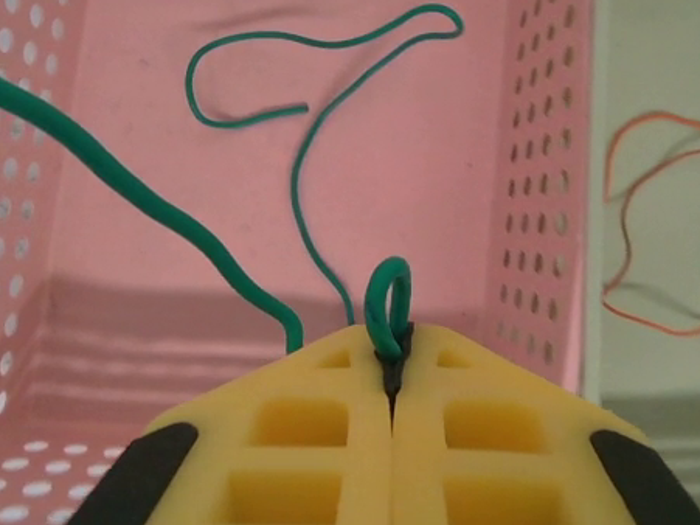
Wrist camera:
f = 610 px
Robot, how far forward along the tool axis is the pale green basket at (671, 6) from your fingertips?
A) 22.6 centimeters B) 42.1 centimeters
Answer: A
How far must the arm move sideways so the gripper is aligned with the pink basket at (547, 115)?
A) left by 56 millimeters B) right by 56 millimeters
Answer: B
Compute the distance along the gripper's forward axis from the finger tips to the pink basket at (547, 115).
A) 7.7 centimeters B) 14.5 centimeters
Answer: B
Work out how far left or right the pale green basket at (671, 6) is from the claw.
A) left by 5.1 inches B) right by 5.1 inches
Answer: B
